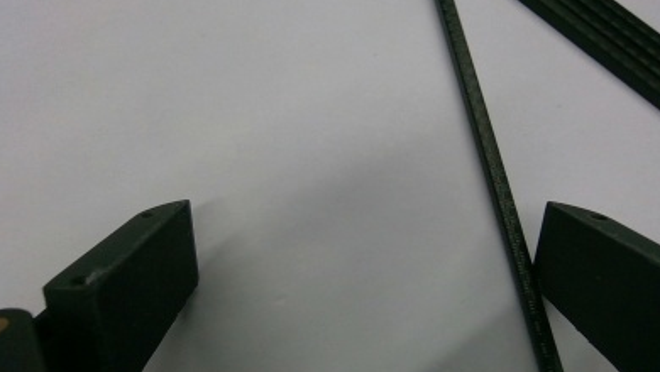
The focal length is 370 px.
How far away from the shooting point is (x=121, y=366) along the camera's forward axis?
2.36 inches

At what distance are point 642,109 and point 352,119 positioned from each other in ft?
0.315

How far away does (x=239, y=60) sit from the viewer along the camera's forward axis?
0.425ft

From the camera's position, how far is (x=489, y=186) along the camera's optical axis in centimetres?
11.0

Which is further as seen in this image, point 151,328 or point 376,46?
point 376,46

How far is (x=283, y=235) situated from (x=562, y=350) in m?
0.079

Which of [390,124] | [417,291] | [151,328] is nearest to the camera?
[151,328]

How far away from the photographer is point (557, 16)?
133 mm

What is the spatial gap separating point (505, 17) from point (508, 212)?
78 mm

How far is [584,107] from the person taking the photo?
0.121m

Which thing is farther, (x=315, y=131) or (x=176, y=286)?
(x=315, y=131)

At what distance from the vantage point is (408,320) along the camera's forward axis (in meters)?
0.096

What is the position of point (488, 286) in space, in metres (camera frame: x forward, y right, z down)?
(0.100, 0.043, 0.028)

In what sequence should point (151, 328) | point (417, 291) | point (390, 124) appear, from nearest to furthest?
point (151, 328)
point (417, 291)
point (390, 124)

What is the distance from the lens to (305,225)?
105 millimetres

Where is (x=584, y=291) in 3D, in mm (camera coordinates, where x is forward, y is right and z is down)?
(75, 53, 22)

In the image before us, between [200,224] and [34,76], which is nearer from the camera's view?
[200,224]

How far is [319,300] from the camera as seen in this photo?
98 millimetres

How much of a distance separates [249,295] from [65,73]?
103 millimetres

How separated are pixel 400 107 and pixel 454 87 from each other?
0.068ft

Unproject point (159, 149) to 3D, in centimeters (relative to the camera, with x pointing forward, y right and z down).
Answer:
(11.5, -5.4, -1.2)

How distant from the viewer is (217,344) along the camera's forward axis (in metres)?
0.095
